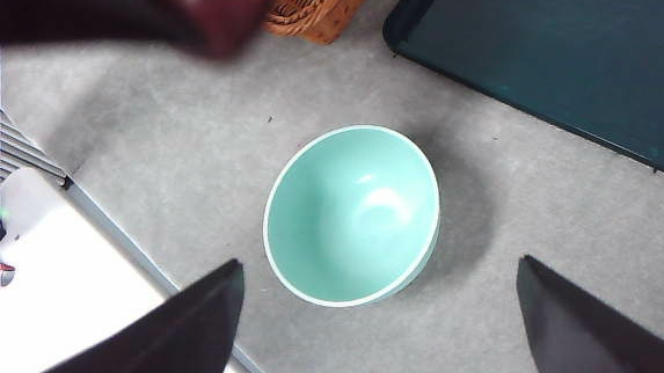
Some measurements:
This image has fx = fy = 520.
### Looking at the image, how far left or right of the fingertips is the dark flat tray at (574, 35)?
right 14.3 cm

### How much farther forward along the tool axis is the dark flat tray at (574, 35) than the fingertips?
~28.6 cm

